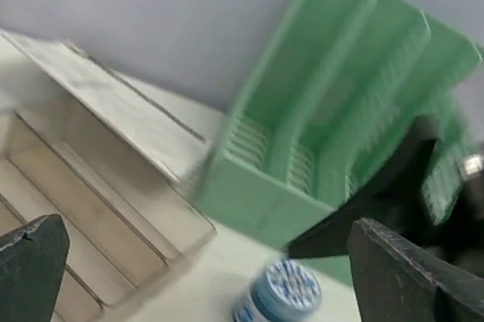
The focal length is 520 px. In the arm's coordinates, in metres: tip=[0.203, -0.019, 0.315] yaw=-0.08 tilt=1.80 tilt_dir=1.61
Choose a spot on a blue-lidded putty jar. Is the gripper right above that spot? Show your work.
Blue-lidded putty jar: at (284, 293)
Going straight down, the gripper lands: below the picture
Offset right in the picture ≈ 0.176 m
Offset up in the picture ≈ 0.218 m
Picture right, in the arm's axes = (cos(yaw), sin(yaw)) = (cos(-0.08), sin(-0.08)) = (0.997, -0.080)
Picture up, in the arm's axes = (-sin(yaw), cos(yaw)) = (0.080, 0.997)
Move = offset right × picture right + offset up × picture up = 0.176 × (0.997, -0.080) + 0.218 × (0.080, 0.997) = (0.193, 0.203) m
Target = tip + move = (0.203, -0.019) + (0.193, 0.203) = (0.396, 0.184) m
Length of the move = √(0.193² + 0.203²) = 0.280 m
Lined up (within 0.02 m)? 0.280 ≥ 0.02, so no
